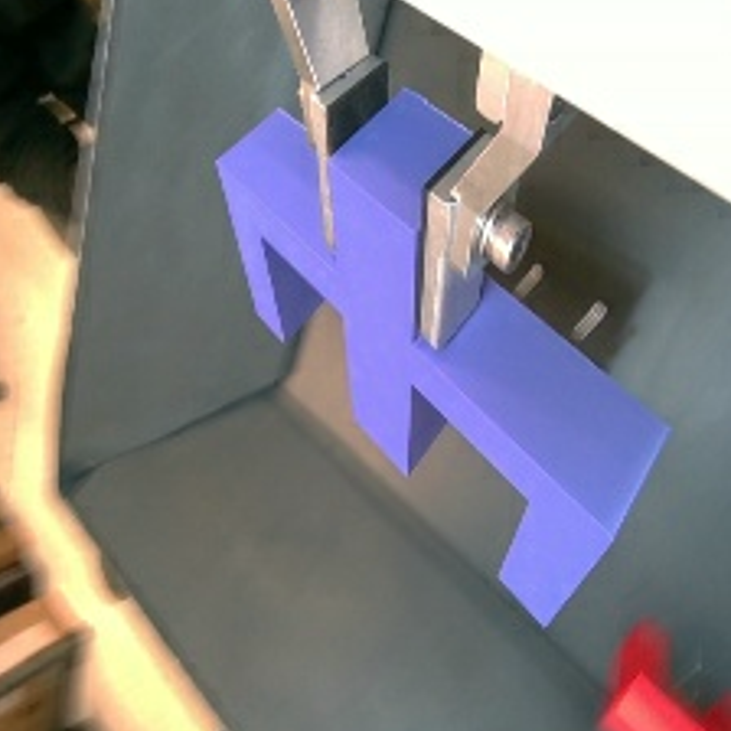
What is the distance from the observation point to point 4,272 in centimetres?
193.8

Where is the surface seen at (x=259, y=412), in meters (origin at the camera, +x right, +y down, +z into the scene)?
(-0.112, 0.038, 0.542)

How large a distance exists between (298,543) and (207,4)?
347 millimetres

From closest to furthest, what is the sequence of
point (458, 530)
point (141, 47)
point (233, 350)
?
point (141, 47), point (458, 530), point (233, 350)

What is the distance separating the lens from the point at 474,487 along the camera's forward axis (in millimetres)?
447

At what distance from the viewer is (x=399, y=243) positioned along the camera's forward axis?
12.6cm

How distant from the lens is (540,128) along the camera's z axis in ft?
0.317

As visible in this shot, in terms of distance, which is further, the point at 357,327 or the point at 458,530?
the point at 458,530

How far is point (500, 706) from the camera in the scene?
409 millimetres

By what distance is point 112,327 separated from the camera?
0.461m

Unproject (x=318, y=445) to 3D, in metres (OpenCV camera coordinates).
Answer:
(-0.048, 0.061, 0.520)

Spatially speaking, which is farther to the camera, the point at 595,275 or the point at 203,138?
the point at 203,138

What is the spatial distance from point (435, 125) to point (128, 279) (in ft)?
1.258

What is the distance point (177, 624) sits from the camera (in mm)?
460

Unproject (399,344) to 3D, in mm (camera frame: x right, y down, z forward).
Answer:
(10, -5, 149)

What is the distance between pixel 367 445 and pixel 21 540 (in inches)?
80.26

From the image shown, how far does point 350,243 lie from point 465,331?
38 millimetres

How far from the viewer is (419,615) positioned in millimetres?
444

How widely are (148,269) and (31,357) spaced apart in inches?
70.47

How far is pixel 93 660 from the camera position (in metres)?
1.791

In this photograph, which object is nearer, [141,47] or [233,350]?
[141,47]

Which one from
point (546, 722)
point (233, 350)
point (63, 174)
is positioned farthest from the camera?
point (63, 174)

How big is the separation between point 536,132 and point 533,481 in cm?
6.7
